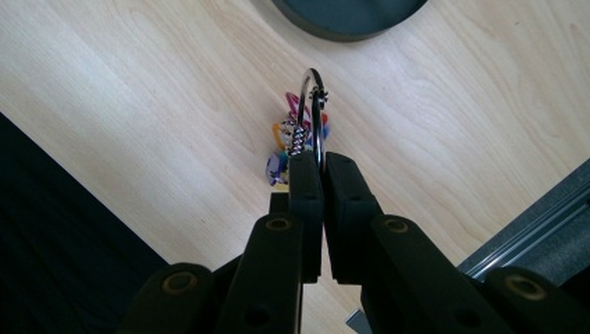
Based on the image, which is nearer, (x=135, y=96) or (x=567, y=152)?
(x=135, y=96)

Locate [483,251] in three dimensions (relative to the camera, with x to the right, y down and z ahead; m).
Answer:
(0.220, 0.098, 0.350)

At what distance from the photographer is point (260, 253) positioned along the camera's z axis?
0.064 meters

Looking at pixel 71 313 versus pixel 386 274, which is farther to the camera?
pixel 71 313

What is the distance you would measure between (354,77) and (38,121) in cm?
27.2

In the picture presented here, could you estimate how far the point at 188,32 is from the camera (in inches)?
9.81

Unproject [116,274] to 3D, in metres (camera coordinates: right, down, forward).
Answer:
(-0.170, 0.103, 0.286)

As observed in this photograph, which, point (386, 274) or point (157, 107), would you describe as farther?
point (157, 107)

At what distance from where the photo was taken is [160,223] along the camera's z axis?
27.8 cm

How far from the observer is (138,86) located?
0.254 m

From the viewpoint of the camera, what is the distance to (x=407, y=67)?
10.59 inches

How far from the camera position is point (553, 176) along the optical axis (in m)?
0.302

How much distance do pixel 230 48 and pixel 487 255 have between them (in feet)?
1.166

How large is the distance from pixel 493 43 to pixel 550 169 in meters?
0.140

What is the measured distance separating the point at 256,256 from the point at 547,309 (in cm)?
5.2

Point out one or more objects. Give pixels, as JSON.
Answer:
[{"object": "key ring", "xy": [315, 116]}]

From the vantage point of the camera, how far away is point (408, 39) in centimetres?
26.4

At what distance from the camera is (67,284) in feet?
0.940
